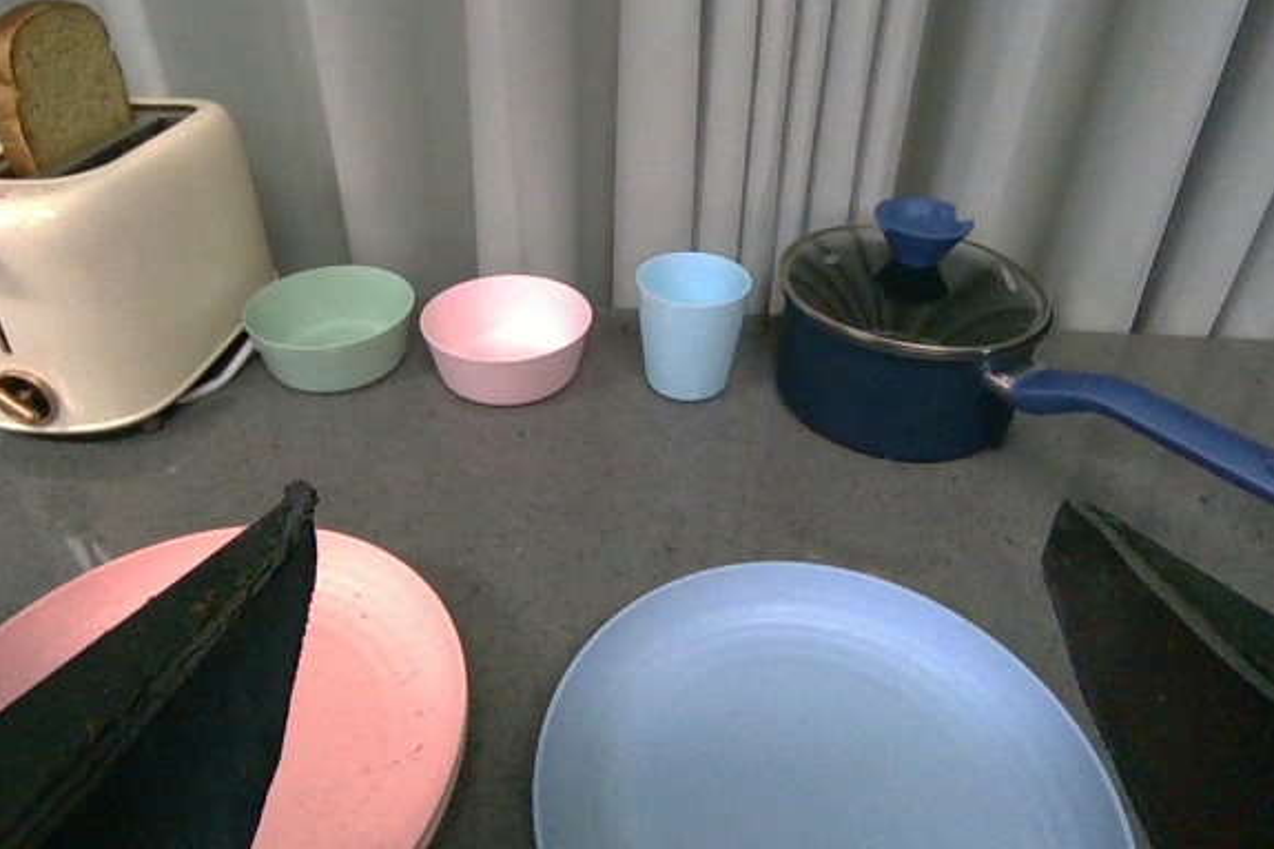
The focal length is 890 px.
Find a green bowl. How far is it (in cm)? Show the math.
Location: (329, 324)
Edge pixels: (249, 330), (408, 330)
Size in the image = 408 - 249 = 159 px
Real size ≈ 10.9 cm
Depth = focal length · real size / size in the image = 890 · 10.9 / 159 = 61.0 cm
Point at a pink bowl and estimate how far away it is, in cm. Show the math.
Location: (506, 338)
Edge pixels: (426, 341), (586, 341)
Size in the image = 586 - 426 = 160 px
Real size ≈ 11.2 cm
Depth = focal length · real size / size in the image = 890 · 11.2 / 160 = 62.3 cm
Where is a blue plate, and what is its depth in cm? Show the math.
Location: (823, 719)
Edge pixels: (550, 704), (1060, 704)
Size in the image = 1060 - 550 = 510 px
Real size ≈ 21.4 cm
Depth = focal length · real size / size in the image = 890 · 21.4 / 510 = 37.3 cm
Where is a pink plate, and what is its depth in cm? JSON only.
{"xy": [391, 674], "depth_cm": 38.8}
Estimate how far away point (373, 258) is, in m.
0.702
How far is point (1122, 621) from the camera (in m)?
0.087
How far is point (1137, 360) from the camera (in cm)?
66.5
